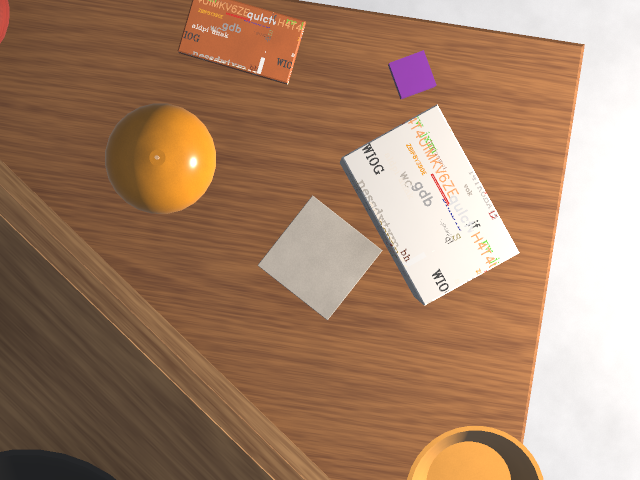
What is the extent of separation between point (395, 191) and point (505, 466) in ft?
0.85

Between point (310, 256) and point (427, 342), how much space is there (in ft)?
0.37

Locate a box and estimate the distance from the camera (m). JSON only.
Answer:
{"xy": [242, 38], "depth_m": 1.699}

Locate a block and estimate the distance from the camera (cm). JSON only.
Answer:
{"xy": [412, 74], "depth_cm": 169.8}

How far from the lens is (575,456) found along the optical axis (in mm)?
2473

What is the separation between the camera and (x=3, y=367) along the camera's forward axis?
1411 mm

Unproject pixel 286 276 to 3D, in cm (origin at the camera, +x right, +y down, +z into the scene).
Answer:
(-2.2, 2.4, 166.6)

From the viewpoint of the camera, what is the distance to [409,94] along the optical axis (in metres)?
1.70

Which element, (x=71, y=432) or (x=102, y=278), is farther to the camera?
(x=102, y=278)

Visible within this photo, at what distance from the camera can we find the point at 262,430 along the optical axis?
5.639ft

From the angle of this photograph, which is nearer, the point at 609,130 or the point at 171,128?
the point at 171,128

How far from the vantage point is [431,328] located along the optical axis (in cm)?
172.4

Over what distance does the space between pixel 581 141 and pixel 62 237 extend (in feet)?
2.85

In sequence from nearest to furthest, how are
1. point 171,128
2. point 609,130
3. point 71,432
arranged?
1. point 71,432
2. point 171,128
3. point 609,130

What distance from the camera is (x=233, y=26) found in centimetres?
169.9

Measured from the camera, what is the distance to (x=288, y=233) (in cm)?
166.6

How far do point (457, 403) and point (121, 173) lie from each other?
274 millimetres

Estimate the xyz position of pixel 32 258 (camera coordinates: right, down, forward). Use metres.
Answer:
(-0.157, 0.010, 1.410)

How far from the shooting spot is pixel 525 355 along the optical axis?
67.90 inches
